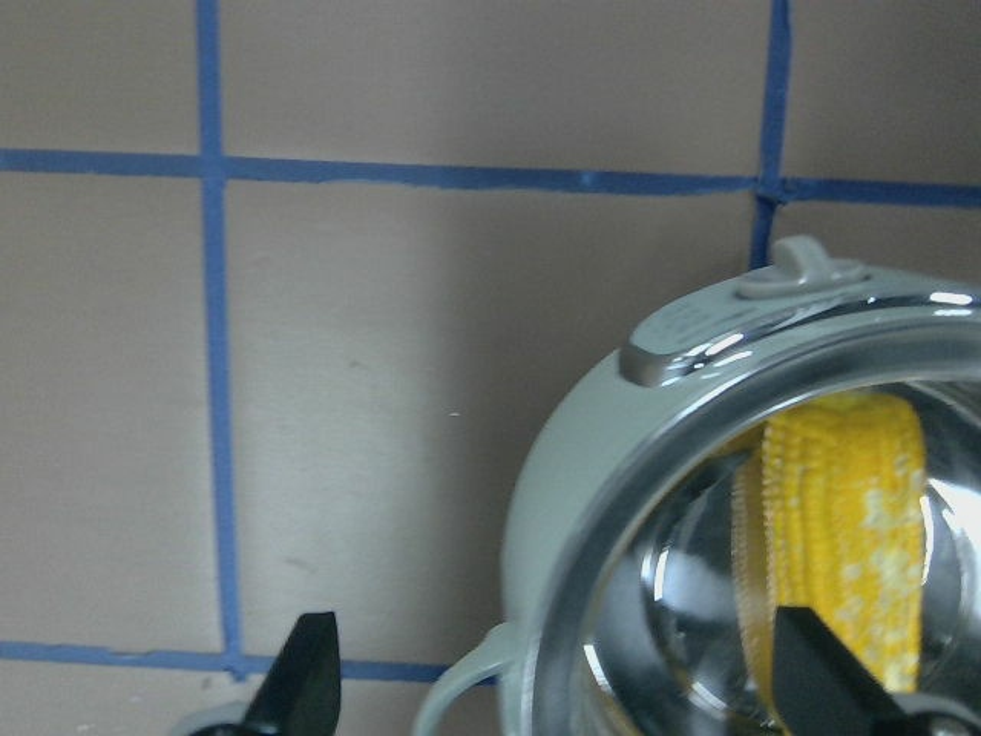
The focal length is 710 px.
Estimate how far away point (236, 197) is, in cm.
31.9
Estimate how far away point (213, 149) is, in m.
0.316
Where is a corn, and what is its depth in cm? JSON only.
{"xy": [830, 489], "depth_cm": 23.6}
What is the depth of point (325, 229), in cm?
31.9
